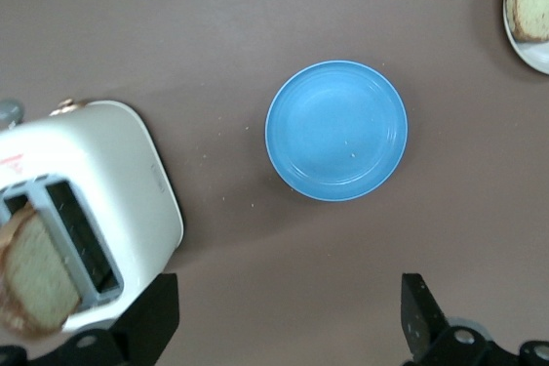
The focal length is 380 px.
Q1. What forward distance along the gripper's axis separates the fingertips from the tan bread slice at pixel (x=34, y=276) (inches)? Roughly is fine. Answer in JSON.
A1. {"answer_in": 7}

Q2. How far do the fingertips need to slide left or right to match up with the tan bread slice at pixel (x=34, y=276) (inches)? Roughly is fine. Answer in JSON. Use signs: + is right.
A2. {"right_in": -10}

